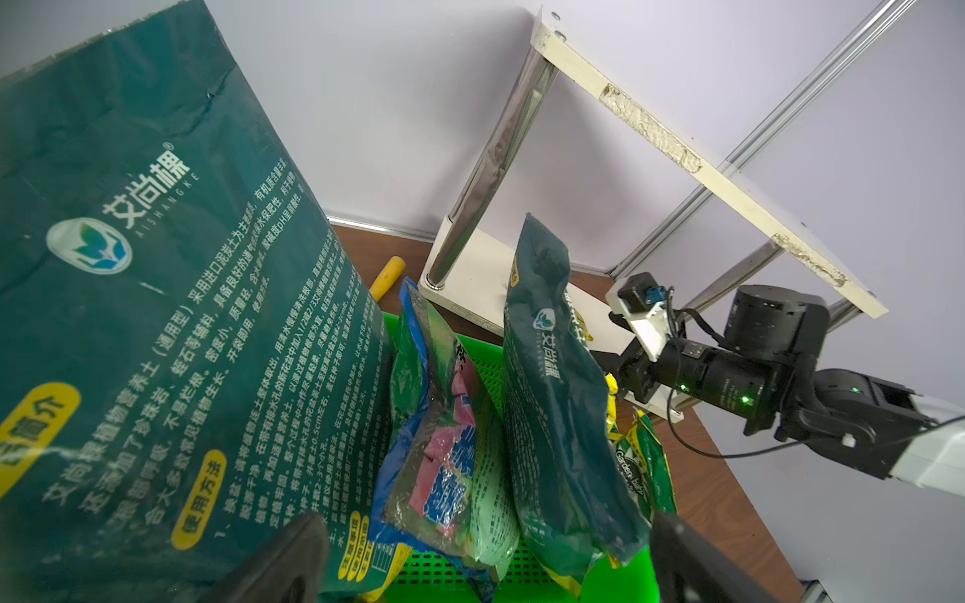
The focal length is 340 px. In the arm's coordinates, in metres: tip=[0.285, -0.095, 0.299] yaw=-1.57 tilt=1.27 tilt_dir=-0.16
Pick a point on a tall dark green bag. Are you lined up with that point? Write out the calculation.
Tall dark green bag: pixel (157, 313)
Spot straight below the gripper: (362, 589)
Error right in the image ≈ -0.109 m
Error up in the image ≈ 0.052 m
Image right, in the arm's axes = (cos(yaw), sin(yaw)) = (cos(-1.57), sin(-1.57)) = (0.001, -1.000)
Image up, in the arm's axes = (-sin(yaw), cos(yaw)) = (1.000, 0.001)
Move = error right × image right + error up × image up = -0.109 × (0.001, -1.000) + 0.052 × (1.000, 0.001) = (0.052, 0.109) m
Target = tip + move = (0.285, -0.095) + (0.052, 0.109) = (0.337, 0.014) m
Length of the move = √(0.052² + 0.109²) = 0.121 m
Lined up (within 0.02 m)? 0.121 ≥ 0.02, so no
